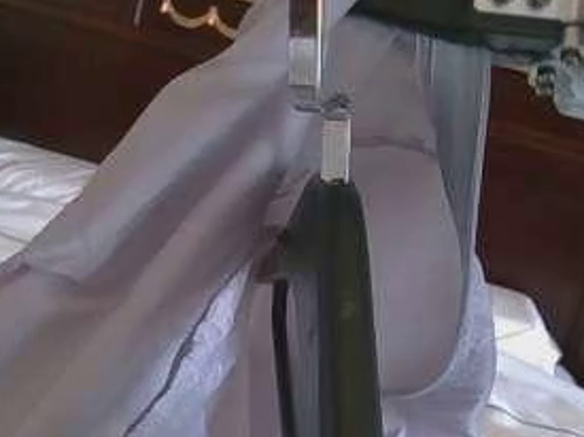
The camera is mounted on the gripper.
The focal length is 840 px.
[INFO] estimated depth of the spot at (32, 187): 1.6 m
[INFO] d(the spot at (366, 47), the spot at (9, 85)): 1.9 m
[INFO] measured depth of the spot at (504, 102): 1.8 m
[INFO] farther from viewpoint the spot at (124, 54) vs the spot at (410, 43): The spot at (124, 54)
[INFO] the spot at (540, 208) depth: 1.8 m
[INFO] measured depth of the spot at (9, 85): 2.0 m
